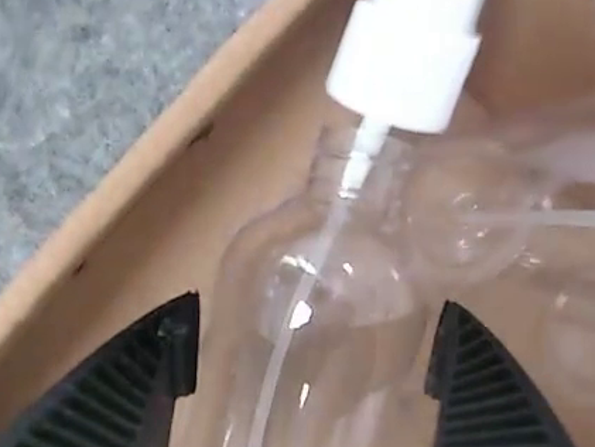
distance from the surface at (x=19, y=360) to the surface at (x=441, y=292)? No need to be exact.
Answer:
about 106 millimeters
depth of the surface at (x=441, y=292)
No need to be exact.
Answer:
about 168 millimeters
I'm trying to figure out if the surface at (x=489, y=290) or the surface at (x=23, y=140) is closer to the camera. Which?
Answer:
the surface at (x=23, y=140)
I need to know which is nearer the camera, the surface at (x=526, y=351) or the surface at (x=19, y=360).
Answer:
the surface at (x=19, y=360)
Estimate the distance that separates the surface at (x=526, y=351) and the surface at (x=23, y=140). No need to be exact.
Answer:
about 140 millimeters
